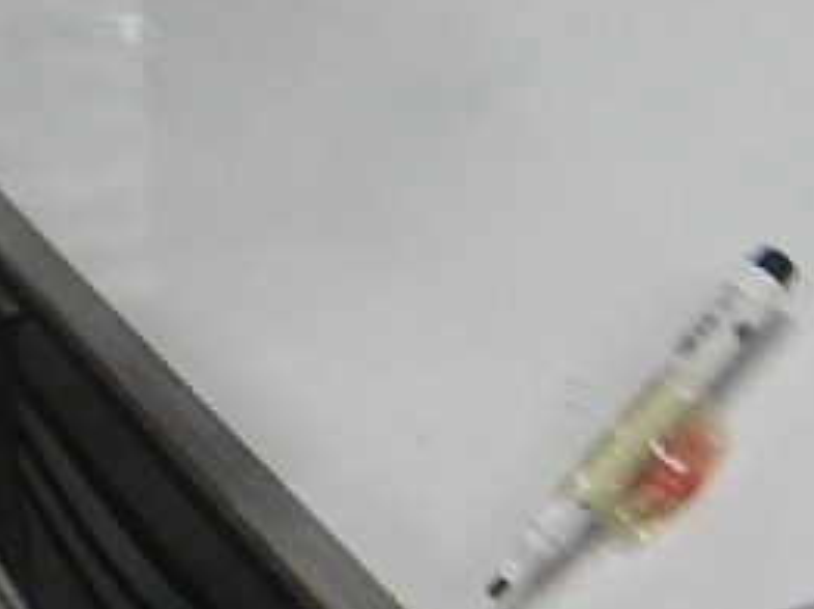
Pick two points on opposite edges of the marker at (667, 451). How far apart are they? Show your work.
Real size ≈ 3.0 cm
Endpoints: (623, 414), (702, 480)
Size in the image = √((702 − 623)² + (480 − 414)²) = 103 px
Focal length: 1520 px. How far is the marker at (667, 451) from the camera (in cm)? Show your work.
Distance = focal length × real size ÷ size in the image = 1520 × 3.0 ÷ 103 = 44.3 cm
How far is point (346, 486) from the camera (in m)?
0.51
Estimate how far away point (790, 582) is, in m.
0.42
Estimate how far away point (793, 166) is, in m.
0.47
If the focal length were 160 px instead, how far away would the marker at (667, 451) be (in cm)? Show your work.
Distance = focal length × real size ÷ size in the image = 160 × 3.0 ÷ 103 = 4.7 cm
